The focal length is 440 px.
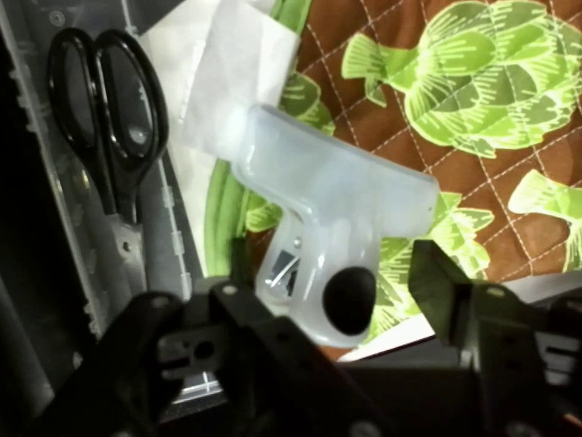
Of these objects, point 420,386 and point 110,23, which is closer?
point 420,386

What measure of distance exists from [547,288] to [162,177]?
8.76 inches

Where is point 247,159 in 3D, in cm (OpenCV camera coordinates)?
(-1.5, -1.9, 14.7)

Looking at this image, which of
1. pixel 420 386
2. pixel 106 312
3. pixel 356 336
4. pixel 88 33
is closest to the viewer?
pixel 420 386

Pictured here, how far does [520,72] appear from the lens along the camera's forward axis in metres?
0.181

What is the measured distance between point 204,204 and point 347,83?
0.076 meters

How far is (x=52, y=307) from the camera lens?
17.3cm

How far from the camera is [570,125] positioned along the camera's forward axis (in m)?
0.193

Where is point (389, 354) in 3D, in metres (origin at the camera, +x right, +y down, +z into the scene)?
(0.059, 0.082, 0.273)

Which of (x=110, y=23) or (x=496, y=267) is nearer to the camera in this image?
(x=110, y=23)

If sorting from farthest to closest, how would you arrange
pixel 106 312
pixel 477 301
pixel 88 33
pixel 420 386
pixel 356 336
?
pixel 106 312, pixel 88 33, pixel 356 336, pixel 477 301, pixel 420 386

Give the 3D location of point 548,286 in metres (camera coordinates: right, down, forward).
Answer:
(0.146, 0.039, 0.265)

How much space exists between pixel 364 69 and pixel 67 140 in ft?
0.399

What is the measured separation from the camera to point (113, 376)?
86 millimetres

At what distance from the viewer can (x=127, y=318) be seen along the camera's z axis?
0.345ft

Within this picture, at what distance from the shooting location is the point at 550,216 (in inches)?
8.11

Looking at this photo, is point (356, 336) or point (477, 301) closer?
point (477, 301)

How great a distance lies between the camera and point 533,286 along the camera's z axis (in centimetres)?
26.4

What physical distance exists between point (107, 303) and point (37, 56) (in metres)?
0.110

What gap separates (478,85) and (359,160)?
0.207ft

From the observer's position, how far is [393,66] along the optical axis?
0.167m

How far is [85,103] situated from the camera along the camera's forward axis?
17.6 centimetres

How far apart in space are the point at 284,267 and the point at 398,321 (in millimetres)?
67
